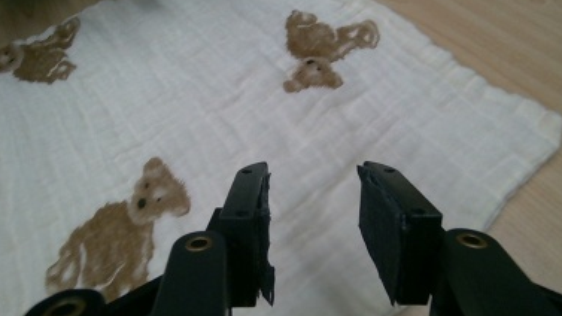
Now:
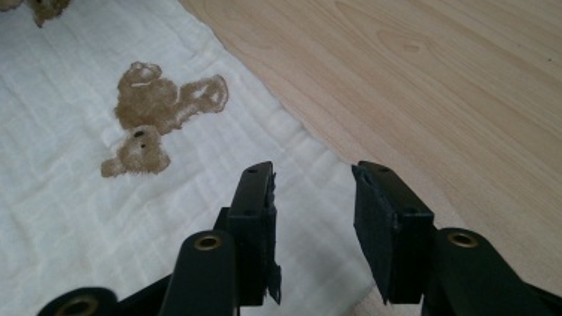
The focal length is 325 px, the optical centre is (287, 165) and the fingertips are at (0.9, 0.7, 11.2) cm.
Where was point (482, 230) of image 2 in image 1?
out of view
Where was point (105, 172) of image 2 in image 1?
[288, 88]
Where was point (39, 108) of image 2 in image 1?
[220, 44]
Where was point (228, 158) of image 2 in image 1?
[390, 81]
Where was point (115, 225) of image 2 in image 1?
[305, 126]
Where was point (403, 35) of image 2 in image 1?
out of view
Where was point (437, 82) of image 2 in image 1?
out of view
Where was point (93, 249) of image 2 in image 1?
[290, 141]
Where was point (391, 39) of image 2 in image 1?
out of view
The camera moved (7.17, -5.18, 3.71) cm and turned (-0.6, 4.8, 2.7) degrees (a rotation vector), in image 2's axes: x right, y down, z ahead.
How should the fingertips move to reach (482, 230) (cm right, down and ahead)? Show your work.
In image 1: out of view, so can't triangulate
Estimated depth ≈ 13.9 cm
Right of the camera = (x - centre x) * depth / focal length = (482 - 287) * 13.9 / 325 = 8.3 cm
Down from the camera = (y - centre y) * depth / focal length = (230 - 165) * 13.9 / 325 = 2.8 cm
From the fingertips = (right, down, depth) - fingertips = (8.3, 2.8, 13.9) - (0.9, 0.7, 11.2) = (7.4, 2.1, 2.7) cm
Would closing now pinch that exact spot? no
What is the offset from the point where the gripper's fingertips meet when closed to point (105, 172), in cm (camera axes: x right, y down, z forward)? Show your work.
In image 1: (288, 88)
Lens distortion: small
Corrected for the turn = (288, 88) rotated by (0.6, -4.8, -2.7) degrees = (257, 85)
Parallax in x = 257 - 105 = 152 px
Pixels from centre = 257 - 287 = -30 px
Depth = (focal length * move right - pixels from centre * move ahead) / parallax = (325 * 7.17 - (-30) * 3.71) / 152 = (2330.25 - (-111.3)) / 152 = 2441.55 / 152 = 16.1 cm
Right of the camera = (x - centre x) * depth / focal length = (105 - 287) * 16.1 / 325 = -9.0 cm
Down from the camera = (y - centre y) * depth / focal length = (172 - 165) * 16.1 / 325 = 0.3 cm
From the fingertips = (right, down, depth) - fingertips = (-9.0, 0.3, 16.1) - (0.9, 0.7, 11.2) = (-9.9, -0.4, 4.9) cm
Would closing now pinch that exact spot? no
